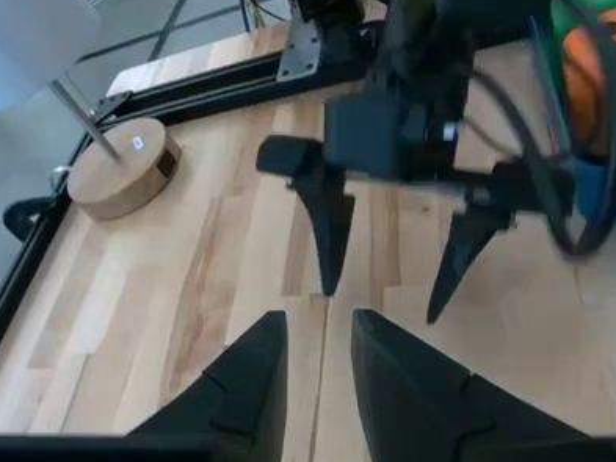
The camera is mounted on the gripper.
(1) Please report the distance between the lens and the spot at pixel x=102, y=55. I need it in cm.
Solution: 336.4 cm
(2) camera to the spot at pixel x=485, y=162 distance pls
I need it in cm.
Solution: 44.3 cm
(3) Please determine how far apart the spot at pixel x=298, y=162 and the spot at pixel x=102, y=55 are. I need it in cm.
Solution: 353.5 cm
